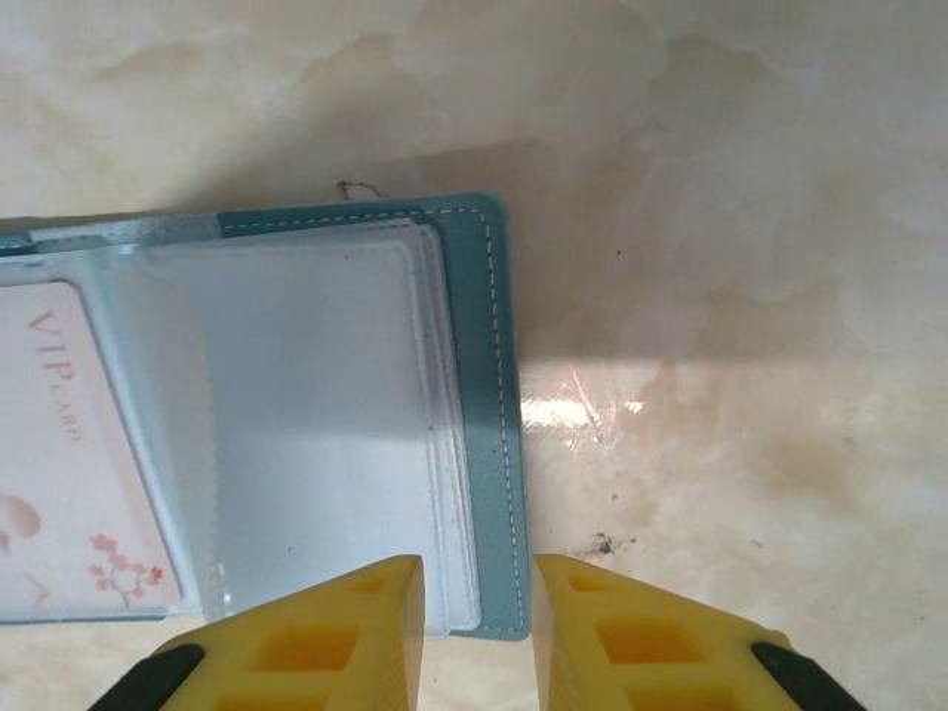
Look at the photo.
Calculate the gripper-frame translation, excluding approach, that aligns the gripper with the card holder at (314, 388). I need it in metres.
0.036 to the left / 0.010 up

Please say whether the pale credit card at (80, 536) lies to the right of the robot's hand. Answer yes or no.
No.

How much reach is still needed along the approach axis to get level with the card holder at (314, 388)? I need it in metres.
0.046

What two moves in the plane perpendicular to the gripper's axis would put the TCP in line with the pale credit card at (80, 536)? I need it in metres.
0.098 to the left / 0.028 down

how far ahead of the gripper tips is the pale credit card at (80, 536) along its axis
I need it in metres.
0.041

